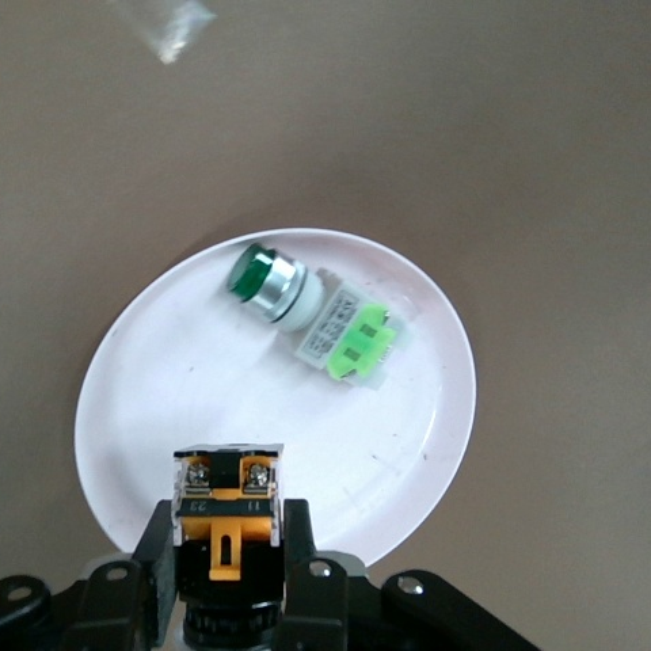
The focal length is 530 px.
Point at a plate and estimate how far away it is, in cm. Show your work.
Location: (187, 369)
Opposite edges: (84, 381), (474, 405)
Size in pixels = √((474 − 84)² + (405 − 381)²) = 391 px
Real size ≈ 18.0 cm
Depth = focal length × real size / size in pixels = 530 × 18.0 / 391 = 24.4 cm
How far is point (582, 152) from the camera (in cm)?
24.7
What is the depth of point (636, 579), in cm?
35.4
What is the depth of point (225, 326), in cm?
23.0
